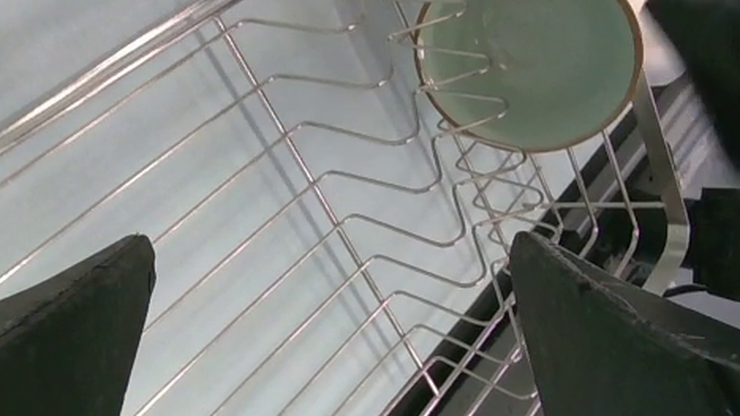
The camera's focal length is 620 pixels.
Query: Lateral shift needed to align the end effector with the dish rack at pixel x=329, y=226 in millimetres? Just the number. Positive means right.
Result: -4
Query: How far must the jaws travel forward to reach the level of the dish rack in millimetres? Just the number.
Result: 126
